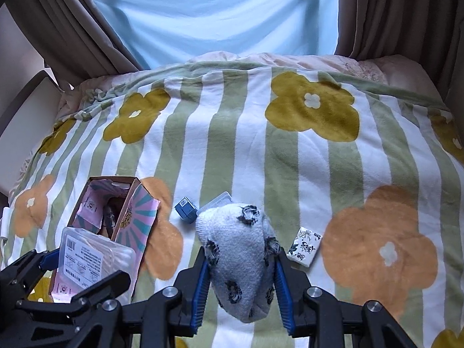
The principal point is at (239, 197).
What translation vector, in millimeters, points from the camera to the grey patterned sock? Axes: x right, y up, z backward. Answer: (-1, -16, -97)
